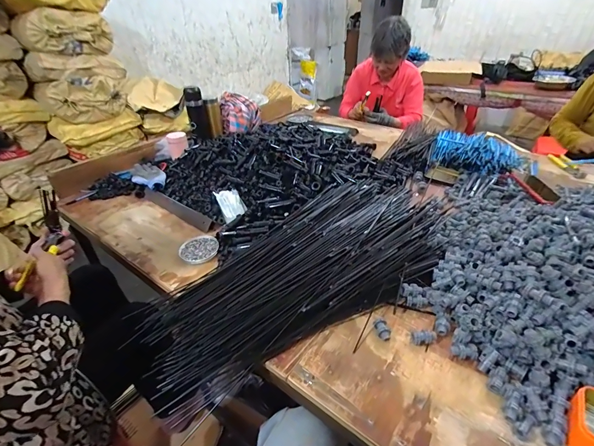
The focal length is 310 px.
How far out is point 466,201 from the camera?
2.755 ft

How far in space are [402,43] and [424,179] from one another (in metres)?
0.745

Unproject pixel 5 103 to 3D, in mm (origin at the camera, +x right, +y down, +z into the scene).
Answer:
(-1440, -590, 1551)

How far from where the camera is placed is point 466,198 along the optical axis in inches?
33.83

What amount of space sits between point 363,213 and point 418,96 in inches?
45.37

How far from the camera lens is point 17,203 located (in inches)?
71.37

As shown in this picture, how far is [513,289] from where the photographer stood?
52.1cm

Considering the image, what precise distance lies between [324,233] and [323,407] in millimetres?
326

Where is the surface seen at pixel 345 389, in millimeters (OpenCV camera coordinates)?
(72, 248, 467)

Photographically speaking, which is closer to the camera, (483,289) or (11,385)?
(11,385)

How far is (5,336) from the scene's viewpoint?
421 mm

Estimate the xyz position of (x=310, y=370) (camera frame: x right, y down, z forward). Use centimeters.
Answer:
(2.2, 23.1, 49.2)

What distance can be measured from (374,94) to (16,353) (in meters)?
1.627

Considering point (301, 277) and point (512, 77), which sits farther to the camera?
point (512, 77)

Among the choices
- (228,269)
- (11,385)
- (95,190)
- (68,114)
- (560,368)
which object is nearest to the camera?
(11,385)

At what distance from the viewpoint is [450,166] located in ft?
3.374

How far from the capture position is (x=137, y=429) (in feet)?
3.608

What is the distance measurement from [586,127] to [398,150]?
0.717 meters

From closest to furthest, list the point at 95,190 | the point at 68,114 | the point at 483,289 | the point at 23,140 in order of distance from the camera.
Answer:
the point at 483,289 < the point at 95,190 < the point at 68,114 < the point at 23,140

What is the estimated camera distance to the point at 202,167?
37.76 inches

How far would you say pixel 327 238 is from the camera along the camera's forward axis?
25.85 inches

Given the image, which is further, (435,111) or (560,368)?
(435,111)

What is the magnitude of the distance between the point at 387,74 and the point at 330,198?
1.023m
